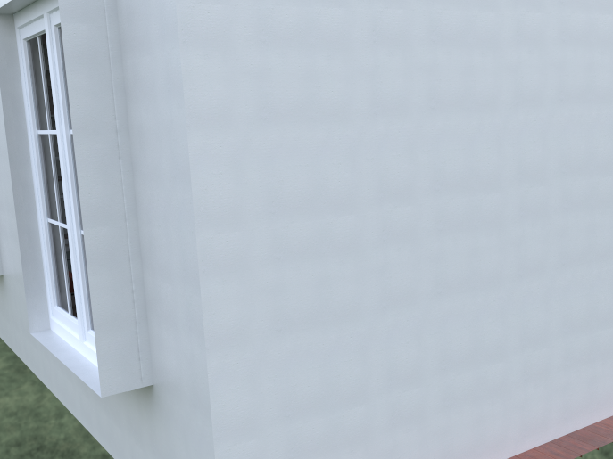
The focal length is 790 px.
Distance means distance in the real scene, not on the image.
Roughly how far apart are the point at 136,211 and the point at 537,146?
2.16 meters

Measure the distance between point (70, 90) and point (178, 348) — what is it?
127 centimetres

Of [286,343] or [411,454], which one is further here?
[411,454]

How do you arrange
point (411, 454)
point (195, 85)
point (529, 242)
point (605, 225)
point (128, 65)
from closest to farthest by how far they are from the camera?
point (195, 85)
point (128, 65)
point (411, 454)
point (529, 242)
point (605, 225)

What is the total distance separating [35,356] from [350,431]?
3570mm

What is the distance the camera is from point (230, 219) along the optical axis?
132 inches

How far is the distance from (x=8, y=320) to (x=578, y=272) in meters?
5.09

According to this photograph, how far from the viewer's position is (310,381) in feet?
12.0

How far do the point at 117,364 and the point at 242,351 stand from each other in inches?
31.1

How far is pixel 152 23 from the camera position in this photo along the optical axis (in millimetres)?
3378

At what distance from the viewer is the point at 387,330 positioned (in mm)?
3852

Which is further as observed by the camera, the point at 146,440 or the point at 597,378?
the point at 597,378

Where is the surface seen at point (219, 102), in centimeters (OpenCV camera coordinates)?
(-36, -52, 328)

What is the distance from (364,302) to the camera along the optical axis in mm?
3763

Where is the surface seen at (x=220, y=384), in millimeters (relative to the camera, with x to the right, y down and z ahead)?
(-366, 665, 3411)

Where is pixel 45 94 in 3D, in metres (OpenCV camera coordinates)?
(-1.51, -0.78, 4.69)

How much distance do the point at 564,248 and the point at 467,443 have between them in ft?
4.06

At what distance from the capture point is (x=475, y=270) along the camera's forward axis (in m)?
4.12

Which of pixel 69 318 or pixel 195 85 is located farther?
pixel 69 318

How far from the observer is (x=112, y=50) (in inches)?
147

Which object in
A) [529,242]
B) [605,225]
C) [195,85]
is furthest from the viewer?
[605,225]

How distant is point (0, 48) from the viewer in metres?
4.89

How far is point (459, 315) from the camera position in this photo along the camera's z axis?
409cm
